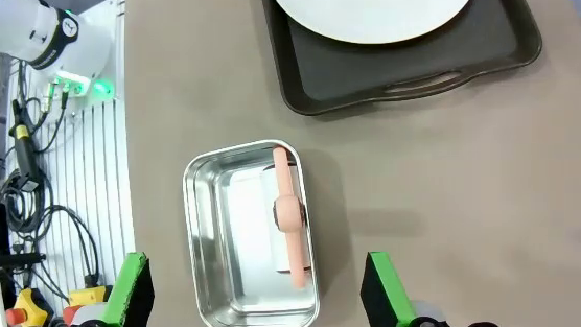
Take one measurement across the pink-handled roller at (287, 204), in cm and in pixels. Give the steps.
Physical size ≈ 12.7 cm
Edges: (282, 148), (295, 285)
Apparent size = √((295 − 282)² + (285 − 148)²) = 138 px
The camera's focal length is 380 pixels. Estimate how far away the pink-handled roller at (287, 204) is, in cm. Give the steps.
Depth = focal length × physical size ÷ apparent size = 380 × 12.7 ÷ 138 = 35.0 cm
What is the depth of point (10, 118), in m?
0.680
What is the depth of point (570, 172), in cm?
29.5
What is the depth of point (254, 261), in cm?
38.3
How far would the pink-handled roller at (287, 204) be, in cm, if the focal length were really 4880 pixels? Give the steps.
Depth = focal length × physical size ÷ apparent size = 4880 × 12.7 ÷ 138 = 449.1 cm
